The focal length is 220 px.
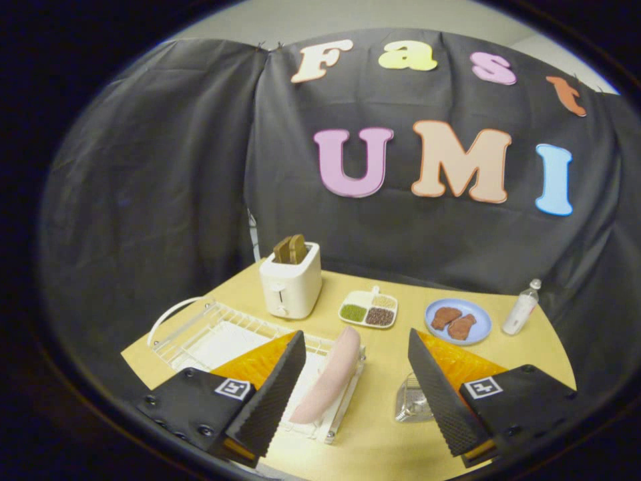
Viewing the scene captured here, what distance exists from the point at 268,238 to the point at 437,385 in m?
1.034

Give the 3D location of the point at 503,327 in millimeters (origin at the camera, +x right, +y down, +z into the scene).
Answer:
(481, 273, 391)

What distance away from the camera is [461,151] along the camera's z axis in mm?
578

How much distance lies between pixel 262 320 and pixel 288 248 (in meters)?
0.245

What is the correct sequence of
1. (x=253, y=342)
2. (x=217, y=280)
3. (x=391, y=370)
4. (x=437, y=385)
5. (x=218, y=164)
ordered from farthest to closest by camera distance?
(x=217, y=280) > (x=218, y=164) > (x=253, y=342) > (x=391, y=370) > (x=437, y=385)

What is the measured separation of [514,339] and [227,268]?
113.4cm

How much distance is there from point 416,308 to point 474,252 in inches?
13.50

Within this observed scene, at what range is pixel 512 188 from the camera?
51.5cm

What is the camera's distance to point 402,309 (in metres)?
0.568

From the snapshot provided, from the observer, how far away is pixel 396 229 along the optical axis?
0.786m

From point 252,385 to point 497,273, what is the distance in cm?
87.1

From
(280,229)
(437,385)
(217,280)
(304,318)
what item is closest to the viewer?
(437,385)

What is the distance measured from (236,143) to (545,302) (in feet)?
5.069

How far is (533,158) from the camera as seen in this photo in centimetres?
43.1

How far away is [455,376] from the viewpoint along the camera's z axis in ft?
0.219

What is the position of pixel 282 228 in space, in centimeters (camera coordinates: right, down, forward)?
(-18.3, -6.7, 102.5)

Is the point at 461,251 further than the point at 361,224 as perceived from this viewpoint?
No

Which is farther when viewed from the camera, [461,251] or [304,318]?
[461,251]

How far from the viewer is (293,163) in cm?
88.6

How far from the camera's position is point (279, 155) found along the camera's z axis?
898 millimetres

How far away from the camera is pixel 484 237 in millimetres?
617

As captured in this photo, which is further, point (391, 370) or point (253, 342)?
point (253, 342)

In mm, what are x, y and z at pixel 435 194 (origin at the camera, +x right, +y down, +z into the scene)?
(395, -191, 673)
